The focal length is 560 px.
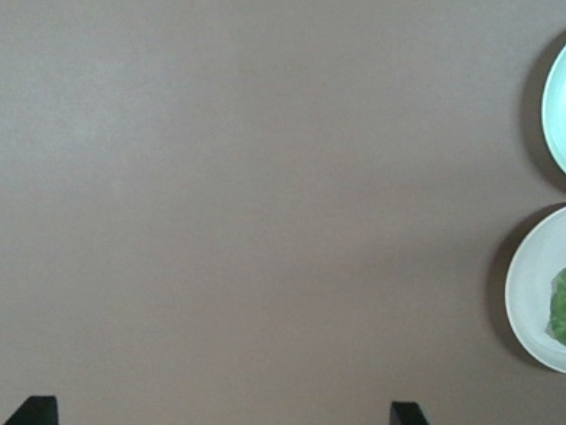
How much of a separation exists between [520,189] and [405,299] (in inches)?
6.84

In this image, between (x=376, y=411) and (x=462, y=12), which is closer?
(x=462, y=12)

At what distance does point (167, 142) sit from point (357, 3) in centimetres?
24.7

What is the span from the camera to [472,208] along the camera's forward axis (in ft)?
2.049

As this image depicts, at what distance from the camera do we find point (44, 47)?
0.580 meters

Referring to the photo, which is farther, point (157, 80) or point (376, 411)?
point (376, 411)

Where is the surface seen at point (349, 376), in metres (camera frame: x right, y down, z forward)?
(0.075, 0.188, 0.647)

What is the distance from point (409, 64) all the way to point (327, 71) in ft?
0.287

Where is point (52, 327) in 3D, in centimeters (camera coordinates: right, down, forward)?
(-26.1, 13.0, 62.4)

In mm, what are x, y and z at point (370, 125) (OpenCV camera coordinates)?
(93, -93, 606)

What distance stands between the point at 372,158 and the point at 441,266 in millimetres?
144

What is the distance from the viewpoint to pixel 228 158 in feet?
1.984

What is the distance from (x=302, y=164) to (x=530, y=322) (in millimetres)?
312

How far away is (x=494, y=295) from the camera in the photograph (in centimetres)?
64.0

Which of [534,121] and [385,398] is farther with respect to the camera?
[385,398]

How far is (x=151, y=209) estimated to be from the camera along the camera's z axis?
610 mm

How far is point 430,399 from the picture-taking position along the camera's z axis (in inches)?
25.81

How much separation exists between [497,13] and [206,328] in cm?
46.0

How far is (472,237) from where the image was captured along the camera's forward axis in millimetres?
630

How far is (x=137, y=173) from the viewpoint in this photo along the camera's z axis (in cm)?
60.3

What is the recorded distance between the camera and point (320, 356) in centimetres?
64.2
